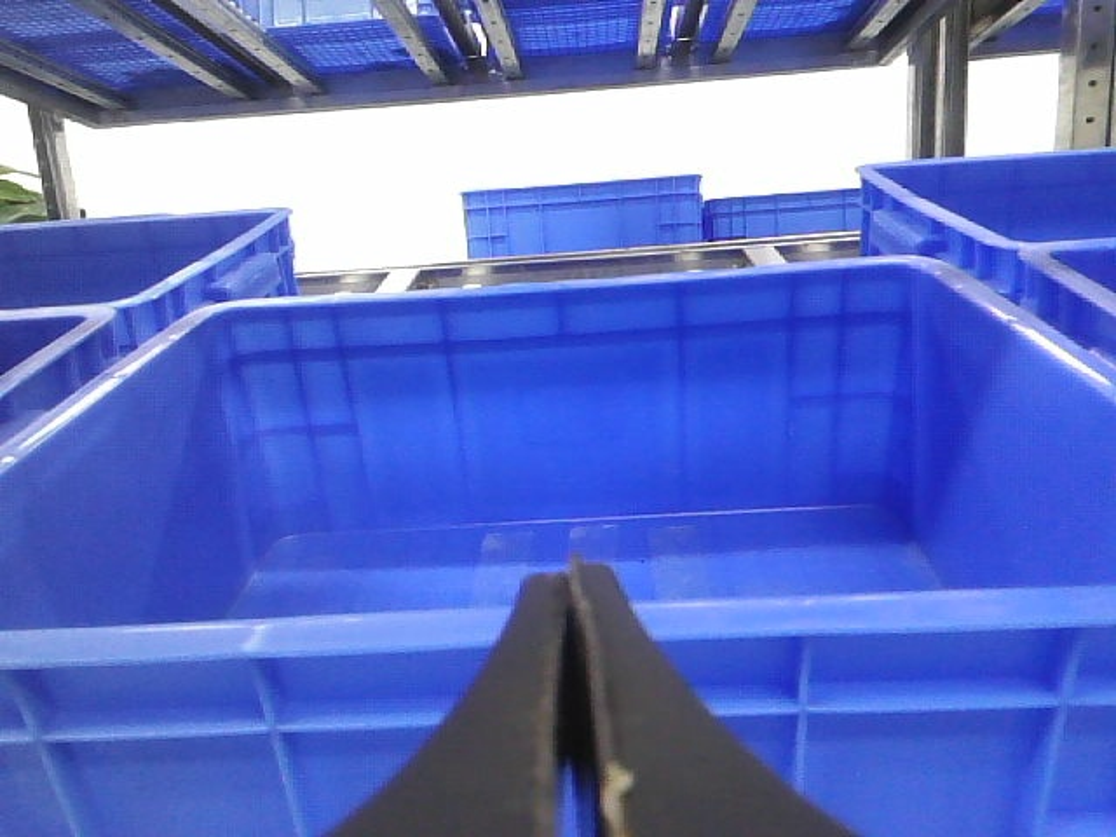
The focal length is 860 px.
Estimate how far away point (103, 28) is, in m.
1.66
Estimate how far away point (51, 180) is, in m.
2.03
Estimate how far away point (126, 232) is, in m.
0.83
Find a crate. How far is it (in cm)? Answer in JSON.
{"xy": [621, 213], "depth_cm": 153.9}
